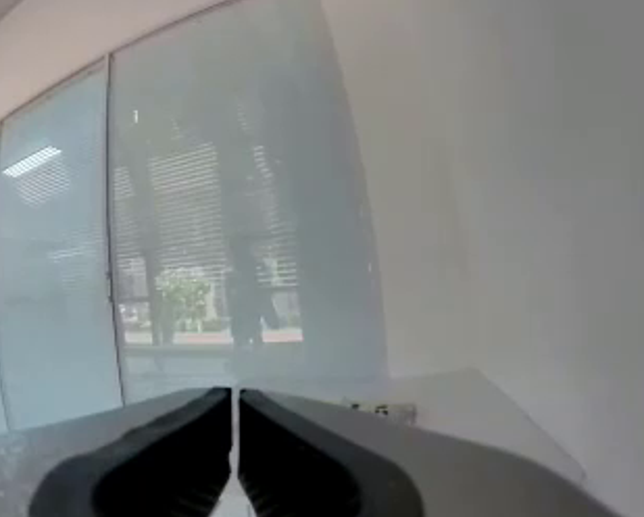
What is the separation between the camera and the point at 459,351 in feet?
3.146

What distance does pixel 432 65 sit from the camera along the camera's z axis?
0.959 m

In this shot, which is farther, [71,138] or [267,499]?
[71,138]

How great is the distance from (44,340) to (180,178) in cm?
106.1

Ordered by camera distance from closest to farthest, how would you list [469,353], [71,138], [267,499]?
[267,499]
[469,353]
[71,138]

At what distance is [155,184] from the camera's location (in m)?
1.060

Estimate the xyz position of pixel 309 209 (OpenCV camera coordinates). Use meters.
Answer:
(-0.037, -0.156, 1.011)

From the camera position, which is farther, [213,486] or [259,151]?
[259,151]

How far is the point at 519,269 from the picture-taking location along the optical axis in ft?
3.059

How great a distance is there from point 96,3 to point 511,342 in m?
2.429

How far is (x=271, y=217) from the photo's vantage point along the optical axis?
1.020m

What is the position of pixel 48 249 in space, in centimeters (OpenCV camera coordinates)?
(-125.7, -3.0, 110.8)

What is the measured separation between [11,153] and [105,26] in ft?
3.030

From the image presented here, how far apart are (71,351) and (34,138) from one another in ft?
3.831

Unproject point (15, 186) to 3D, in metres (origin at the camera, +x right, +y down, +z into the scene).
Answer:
(-1.622, -0.387, 1.147)

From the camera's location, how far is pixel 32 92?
1.156 m

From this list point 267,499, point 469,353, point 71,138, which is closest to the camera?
point 267,499

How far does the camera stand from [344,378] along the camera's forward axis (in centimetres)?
98.8

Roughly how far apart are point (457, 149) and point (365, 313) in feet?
1.866

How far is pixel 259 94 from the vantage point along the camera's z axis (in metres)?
1.032

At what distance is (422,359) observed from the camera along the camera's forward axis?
3.178ft

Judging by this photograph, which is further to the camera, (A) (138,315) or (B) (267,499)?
(A) (138,315)

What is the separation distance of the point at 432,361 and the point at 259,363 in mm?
541
